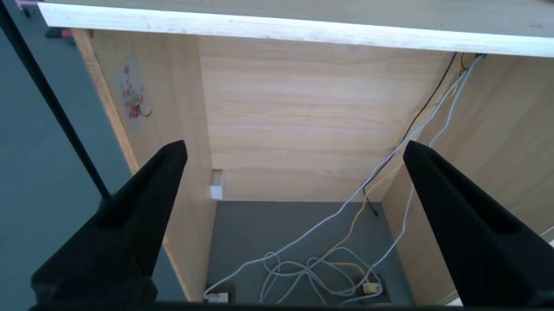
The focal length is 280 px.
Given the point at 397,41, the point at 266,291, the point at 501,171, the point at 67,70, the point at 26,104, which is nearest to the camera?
the point at 397,41

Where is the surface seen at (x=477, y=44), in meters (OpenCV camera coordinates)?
(0.181, -0.107, 0.262)

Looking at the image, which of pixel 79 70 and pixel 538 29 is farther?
pixel 79 70

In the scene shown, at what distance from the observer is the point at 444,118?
87.7cm

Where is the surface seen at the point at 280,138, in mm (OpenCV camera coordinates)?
(10, -79, 979)

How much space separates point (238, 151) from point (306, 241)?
17.37 inches

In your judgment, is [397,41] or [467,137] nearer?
[397,41]

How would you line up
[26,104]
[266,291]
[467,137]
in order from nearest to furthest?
1. [467,137]
2. [266,291]
3. [26,104]

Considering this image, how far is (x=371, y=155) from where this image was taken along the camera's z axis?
106.2cm

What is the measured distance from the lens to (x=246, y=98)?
0.855m

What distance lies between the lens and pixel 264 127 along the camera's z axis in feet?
3.085

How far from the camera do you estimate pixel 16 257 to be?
1.012 metres

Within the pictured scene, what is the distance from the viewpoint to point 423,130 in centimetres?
96.6

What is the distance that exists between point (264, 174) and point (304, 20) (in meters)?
0.879

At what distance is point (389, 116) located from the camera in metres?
0.934

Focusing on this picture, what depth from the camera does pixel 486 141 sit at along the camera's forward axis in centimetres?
73.9

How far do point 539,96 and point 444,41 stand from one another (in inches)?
21.22

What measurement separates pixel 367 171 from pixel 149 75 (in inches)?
35.49

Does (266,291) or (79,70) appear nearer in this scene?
(266,291)

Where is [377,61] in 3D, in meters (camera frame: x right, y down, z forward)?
(0.275, -0.275, 0.794)

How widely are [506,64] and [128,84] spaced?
804 mm

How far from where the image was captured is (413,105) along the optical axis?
0.906 m

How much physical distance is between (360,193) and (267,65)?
69.9 cm
